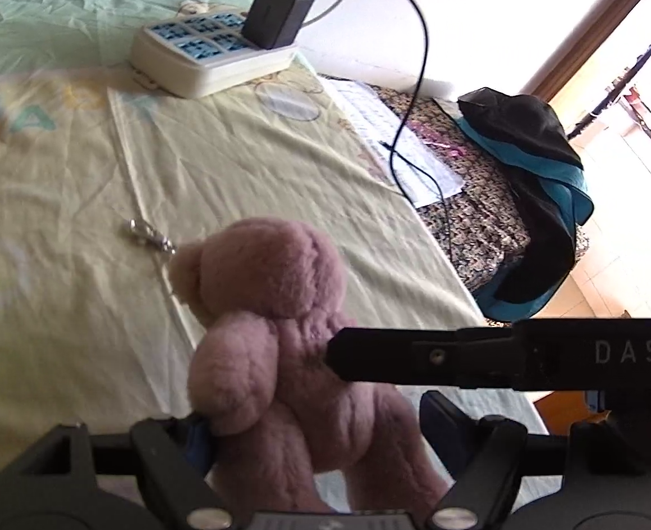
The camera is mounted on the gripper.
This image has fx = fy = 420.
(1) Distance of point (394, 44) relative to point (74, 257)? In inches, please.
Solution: 29.7 inches
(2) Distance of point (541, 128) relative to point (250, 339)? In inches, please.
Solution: 37.2 inches
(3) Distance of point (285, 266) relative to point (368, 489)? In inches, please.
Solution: 3.1 inches
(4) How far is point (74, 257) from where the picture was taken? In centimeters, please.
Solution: 19.1 centimeters
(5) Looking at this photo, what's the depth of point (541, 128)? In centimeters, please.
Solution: 83.6 centimeters
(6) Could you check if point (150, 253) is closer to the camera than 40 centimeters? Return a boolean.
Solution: true
